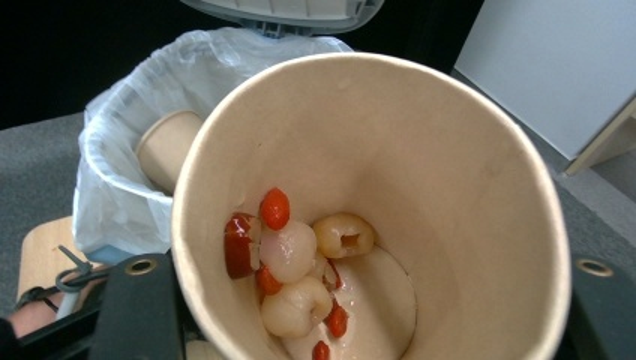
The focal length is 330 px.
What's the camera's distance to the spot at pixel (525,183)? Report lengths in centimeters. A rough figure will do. 7
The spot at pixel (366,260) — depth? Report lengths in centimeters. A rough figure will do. 16
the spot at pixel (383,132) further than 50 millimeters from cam yes
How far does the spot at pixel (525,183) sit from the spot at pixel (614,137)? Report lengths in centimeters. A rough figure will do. 160
